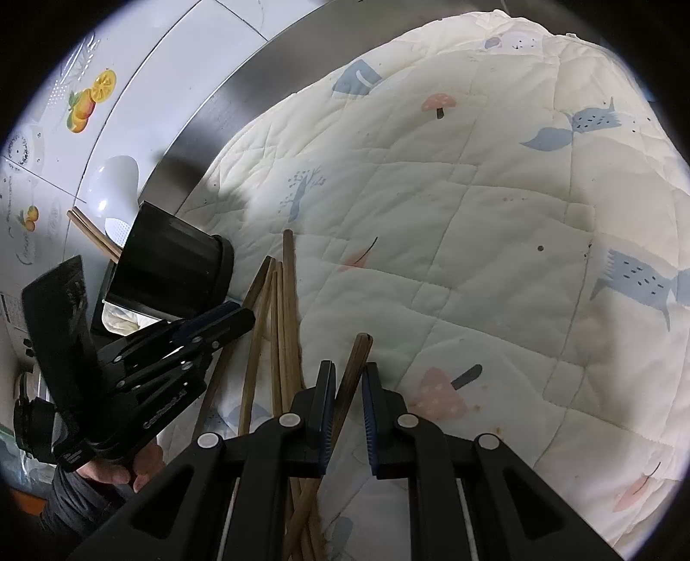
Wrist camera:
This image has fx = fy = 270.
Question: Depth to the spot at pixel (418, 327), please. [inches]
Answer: approx. 4.9 in

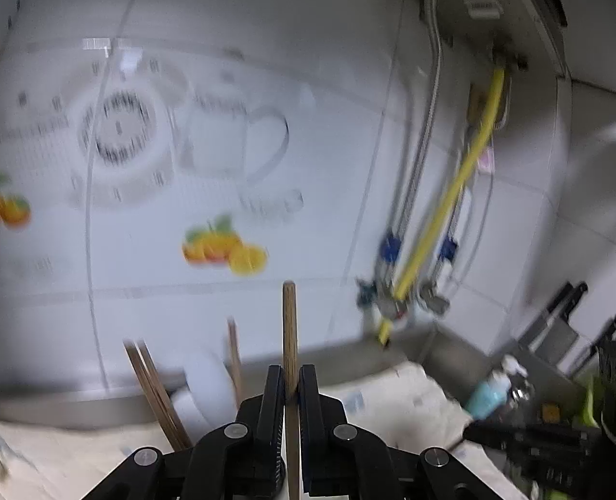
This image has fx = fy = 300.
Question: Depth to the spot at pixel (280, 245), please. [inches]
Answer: approx. 14.2 in

